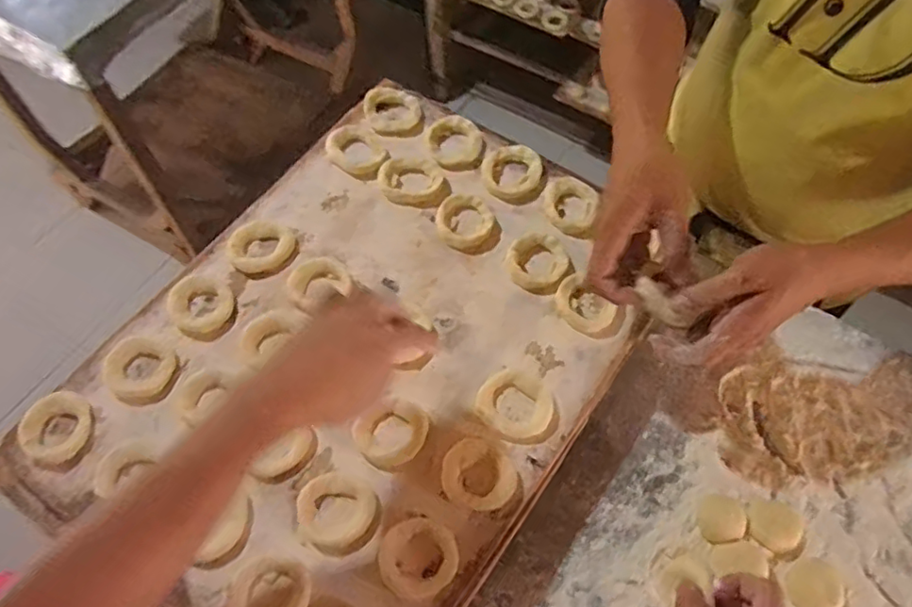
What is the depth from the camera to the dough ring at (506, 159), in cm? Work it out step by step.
Edge pixels: (481, 172), (543, 172)
True size parallel to the image plane: about 6.8 cm
Size in the image = 543 - 481 = 62 px
Focal length: about 600 px
Depth = focal length * true size / size in the image = 600 * 6.8 / 62 = 65.8 cm
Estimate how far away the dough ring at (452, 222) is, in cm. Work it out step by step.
Edge pixels: (435, 223), (497, 223)
True size parallel to the image plane: about 6.4 cm
Size in the image = 497 - 435 = 62 px
Depth = focal length * true size / size in the image = 600 * 6.4 / 62 = 61.9 cm
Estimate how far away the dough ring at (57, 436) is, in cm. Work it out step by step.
Edge pixels: (16, 429), (94, 429)
True size parallel to the image plane: about 7.0 cm
Size in the image = 94 - 16 = 78 px
Depth = focal length * true size / size in the image = 600 * 7.0 / 78 = 53.8 cm
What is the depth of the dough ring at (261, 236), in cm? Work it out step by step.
Edge pixels: (225, 248), (297, 248)
True size parallel to the image plane: about 7.4 cm
Size in the image = 297 - 225 = 72 px
Depth = focal length * true size / size in the image = 600 * 7.4 / 72 = 61.7 cm
